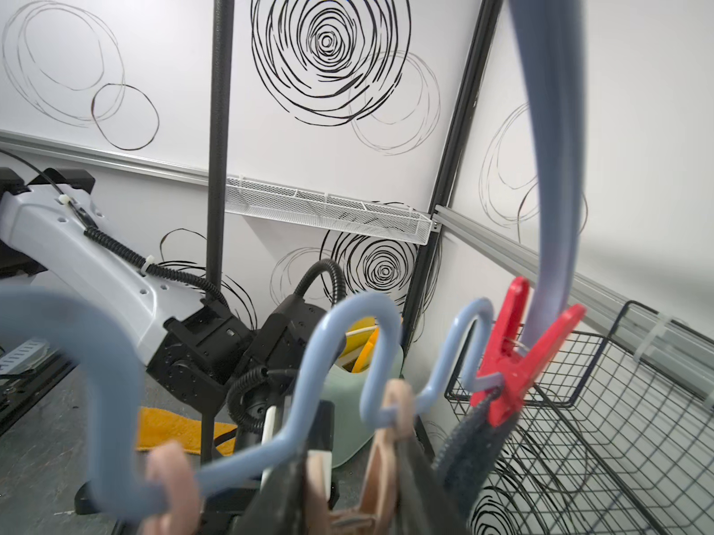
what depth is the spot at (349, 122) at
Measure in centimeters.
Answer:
65.0 cm
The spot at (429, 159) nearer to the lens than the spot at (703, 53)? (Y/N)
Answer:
N
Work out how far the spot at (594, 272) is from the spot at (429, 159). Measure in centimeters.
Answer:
43.0 cm
